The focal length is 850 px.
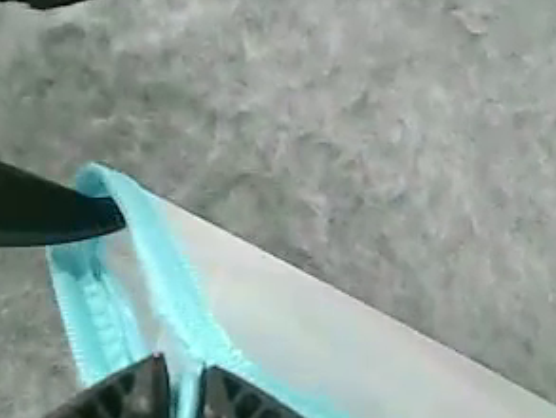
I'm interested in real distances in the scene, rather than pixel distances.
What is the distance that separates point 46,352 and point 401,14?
192mm

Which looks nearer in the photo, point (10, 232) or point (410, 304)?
point (10, 232)

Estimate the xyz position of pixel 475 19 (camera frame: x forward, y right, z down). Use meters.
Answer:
(0.360, 0.081, -0.077)

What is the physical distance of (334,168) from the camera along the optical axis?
0.333m

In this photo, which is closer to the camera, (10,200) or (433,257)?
(10,200)

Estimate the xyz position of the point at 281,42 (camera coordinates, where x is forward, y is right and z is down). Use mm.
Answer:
(336, 1, -64)

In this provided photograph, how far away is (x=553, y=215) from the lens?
1.168 feet

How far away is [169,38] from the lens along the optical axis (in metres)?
0.324

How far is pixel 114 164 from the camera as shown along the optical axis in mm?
311

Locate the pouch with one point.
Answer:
(380,367)

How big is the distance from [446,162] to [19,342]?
7.03 inches

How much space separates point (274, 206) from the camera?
1.064ft

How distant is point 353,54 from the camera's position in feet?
1.128

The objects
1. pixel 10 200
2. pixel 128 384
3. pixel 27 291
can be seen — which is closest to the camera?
pixel 128 384

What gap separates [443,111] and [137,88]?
123 millimetres

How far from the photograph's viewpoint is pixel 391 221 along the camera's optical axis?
337 millimetres

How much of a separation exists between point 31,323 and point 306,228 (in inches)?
4.22

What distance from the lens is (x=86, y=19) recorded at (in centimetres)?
31.7
